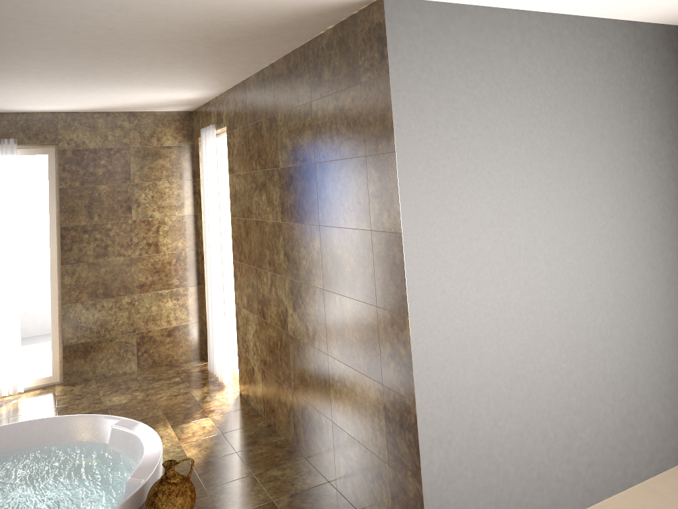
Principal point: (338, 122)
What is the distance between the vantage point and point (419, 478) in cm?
243

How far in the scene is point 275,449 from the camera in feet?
12.0

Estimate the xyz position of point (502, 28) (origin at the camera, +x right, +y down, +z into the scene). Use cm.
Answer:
(84, -48, 293)

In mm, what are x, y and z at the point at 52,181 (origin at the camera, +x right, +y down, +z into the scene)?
(-2709, 553, 5413)

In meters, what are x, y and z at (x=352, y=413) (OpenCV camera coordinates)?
(0.07, 1.50, 2.95)

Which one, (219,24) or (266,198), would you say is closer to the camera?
(219,24)

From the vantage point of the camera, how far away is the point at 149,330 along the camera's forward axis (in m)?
5.55

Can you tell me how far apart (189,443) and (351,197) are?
224 centimetres

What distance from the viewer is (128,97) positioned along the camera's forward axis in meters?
4.89

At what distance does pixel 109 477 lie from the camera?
129 inches

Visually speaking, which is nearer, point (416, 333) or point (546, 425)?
point (416, 333)

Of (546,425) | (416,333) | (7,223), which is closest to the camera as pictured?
(416,333)

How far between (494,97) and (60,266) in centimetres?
442

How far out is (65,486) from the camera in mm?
3221

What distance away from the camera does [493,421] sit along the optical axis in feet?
8.57

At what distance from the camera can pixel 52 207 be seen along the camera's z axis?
5385 mm

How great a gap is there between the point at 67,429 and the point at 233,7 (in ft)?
10.4

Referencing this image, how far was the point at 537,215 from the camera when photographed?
114 inches

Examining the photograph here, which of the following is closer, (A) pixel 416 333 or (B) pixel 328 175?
(A) pixel 416 333

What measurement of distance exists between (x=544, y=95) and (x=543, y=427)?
5.34 ft

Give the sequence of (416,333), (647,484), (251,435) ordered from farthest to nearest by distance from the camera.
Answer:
1. (251,435)
2. (647,484)
3. (416,333)

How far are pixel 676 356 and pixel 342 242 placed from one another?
79.6 inches

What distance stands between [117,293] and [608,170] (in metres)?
4.48
